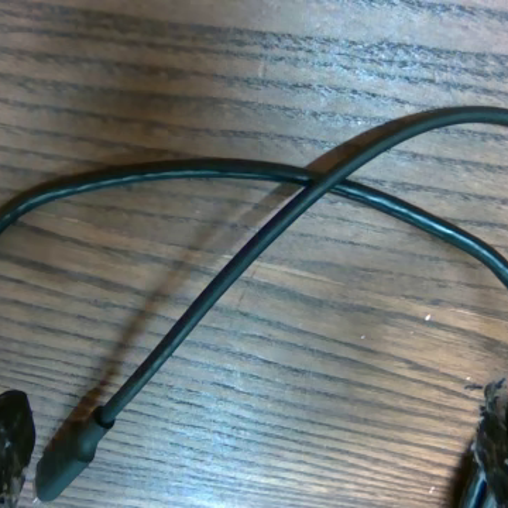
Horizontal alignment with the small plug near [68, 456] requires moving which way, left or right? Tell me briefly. left
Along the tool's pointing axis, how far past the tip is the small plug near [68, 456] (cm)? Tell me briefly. 1.5 centimetres in the pointing direction.
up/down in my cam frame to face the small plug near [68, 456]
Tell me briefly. Down, as the camera sees it.
